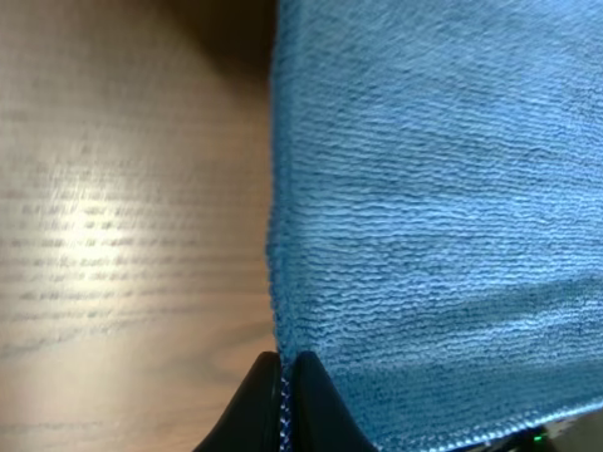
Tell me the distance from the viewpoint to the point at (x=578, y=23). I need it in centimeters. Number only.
16.5
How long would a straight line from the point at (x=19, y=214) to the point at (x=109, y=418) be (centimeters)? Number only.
12.3
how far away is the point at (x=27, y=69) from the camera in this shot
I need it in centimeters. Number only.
9.7
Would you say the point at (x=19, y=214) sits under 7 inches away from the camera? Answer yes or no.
yes
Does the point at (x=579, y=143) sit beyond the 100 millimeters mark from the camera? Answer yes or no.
yes
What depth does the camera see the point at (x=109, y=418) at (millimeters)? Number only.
192
